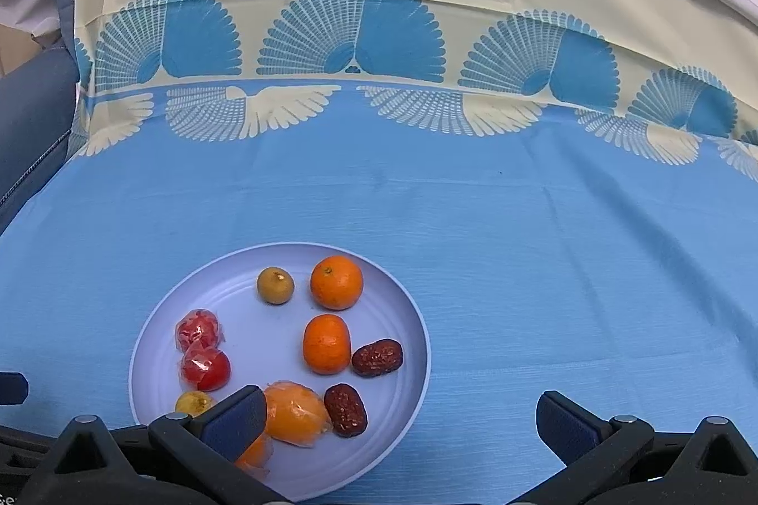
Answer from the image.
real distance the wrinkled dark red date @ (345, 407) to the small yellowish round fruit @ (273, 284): 4 in
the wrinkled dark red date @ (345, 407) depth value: 9 in
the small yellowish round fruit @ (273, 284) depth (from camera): 11 in
